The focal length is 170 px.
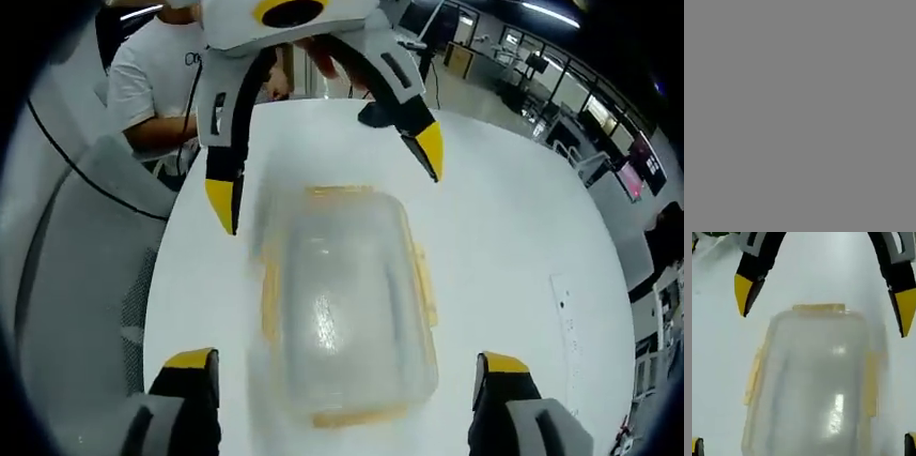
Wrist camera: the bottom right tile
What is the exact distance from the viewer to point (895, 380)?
0.203 meters

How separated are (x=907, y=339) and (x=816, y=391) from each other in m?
0.160

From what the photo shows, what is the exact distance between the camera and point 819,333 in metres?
0.264

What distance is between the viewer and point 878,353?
0.229m

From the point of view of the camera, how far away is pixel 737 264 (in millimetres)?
452

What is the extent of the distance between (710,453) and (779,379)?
157 mm

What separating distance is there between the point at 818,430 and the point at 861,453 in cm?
6.0

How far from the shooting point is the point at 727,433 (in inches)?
7.92

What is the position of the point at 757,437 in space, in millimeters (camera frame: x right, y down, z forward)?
(-60, 119, 193)

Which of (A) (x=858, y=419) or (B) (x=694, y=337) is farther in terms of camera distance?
(B) (x=694, y=337)

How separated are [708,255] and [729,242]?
0.112m

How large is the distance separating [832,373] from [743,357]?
5.64 inches

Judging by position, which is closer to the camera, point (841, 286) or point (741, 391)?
point (741, 391)

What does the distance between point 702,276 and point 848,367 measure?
0.547 meters

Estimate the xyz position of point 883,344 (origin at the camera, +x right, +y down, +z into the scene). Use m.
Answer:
(0.116, -0.002, 0.235)

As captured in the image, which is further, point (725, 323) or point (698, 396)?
point (725, 323)

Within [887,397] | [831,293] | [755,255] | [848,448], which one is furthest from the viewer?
[831,293]

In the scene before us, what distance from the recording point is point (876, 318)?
261 mm

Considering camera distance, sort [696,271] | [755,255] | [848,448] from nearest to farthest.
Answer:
[755,255]
[848,448]
[696,271]

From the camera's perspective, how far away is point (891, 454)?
154mm

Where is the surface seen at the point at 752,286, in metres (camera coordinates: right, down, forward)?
(-0.048, -0.055, 0.152)

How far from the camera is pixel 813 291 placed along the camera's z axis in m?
0.319

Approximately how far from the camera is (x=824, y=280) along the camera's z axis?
1.092 feet
